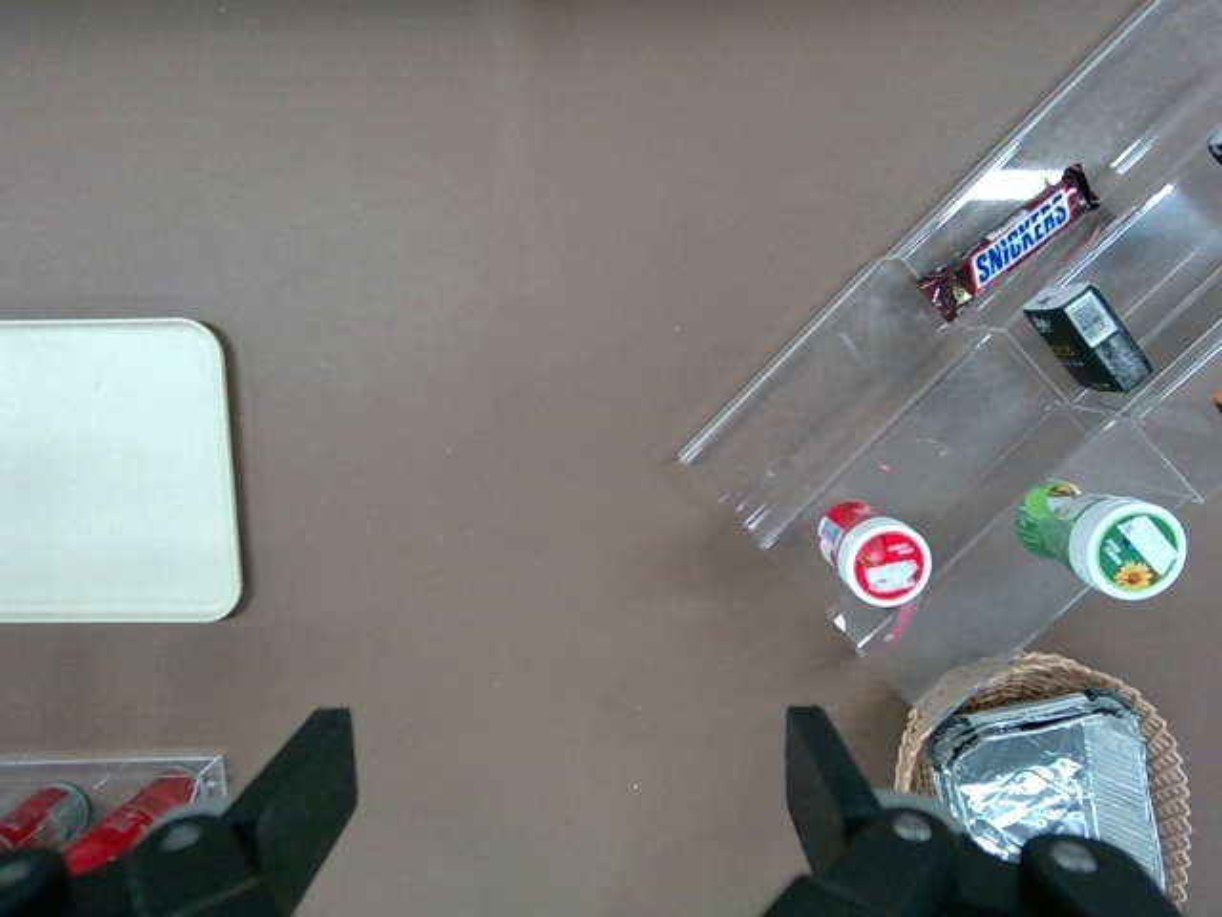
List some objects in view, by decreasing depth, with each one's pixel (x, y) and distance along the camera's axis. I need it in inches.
- chocolate bar: [976, 281]; 20.5 in
- small black box: [1079, 325]; 18.2 in
- red white canister: [883, 560]; 16.5 in

